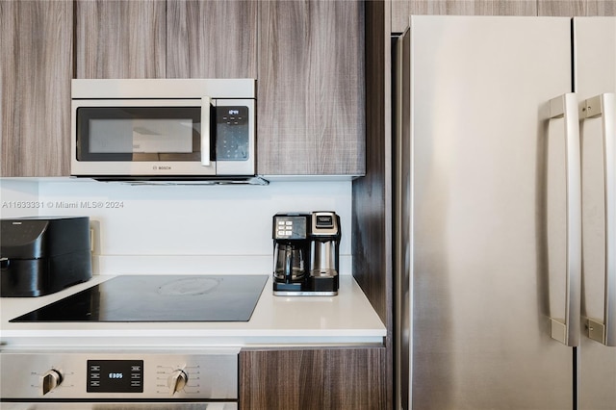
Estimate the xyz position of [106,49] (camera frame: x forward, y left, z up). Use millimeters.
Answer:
(1274, 728, 561)

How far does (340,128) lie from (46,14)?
1137mm

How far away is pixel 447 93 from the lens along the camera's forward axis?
35.5 inches

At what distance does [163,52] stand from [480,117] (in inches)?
42.6

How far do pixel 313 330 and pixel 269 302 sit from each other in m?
0.29

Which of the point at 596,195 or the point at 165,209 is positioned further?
the point at 165,209

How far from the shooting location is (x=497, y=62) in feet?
2.96

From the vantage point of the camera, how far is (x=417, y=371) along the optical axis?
2.95 feet

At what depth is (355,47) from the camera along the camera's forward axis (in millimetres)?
1263

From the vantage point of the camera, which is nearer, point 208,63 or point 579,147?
point 579,147

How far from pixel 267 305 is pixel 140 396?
43 centimetres

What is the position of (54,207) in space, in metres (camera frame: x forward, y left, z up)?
(1.63, 1.17, -0.01)

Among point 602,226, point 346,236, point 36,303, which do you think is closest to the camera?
point 602,226

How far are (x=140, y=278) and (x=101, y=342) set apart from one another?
1.91 ft

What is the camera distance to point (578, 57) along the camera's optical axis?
35.7 inches

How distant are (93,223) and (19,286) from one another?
43 centimetres

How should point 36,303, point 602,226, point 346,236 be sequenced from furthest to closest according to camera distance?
point 346,236 > point 36,303 > point 602,226

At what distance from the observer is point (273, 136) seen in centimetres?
127

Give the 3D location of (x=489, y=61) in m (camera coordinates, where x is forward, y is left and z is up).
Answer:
(0.90, -0.46, 0.37)

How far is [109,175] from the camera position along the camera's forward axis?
50.4 inches

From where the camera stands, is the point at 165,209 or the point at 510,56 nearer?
the point at 510,56

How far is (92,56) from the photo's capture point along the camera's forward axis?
1.28 m

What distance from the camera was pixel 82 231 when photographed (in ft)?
4.84
